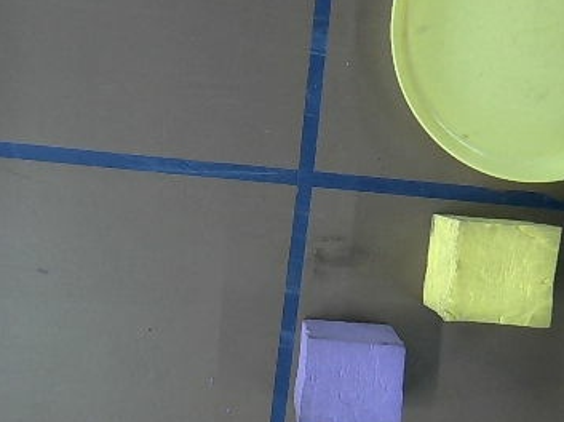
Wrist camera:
**Question:** To pick up the yellow block near (492, 270), how wide is it across in millimeters?
**Answer:** 77

**Question:** How far is the purple block near (350, 379) from me, looking through this camera in millimeters?
**Answer:** 437

**Question:** For the log: distance between the purple block near (350, 379) and the yellow plate near (548, 50) in millimeters?
**Answer:** 237

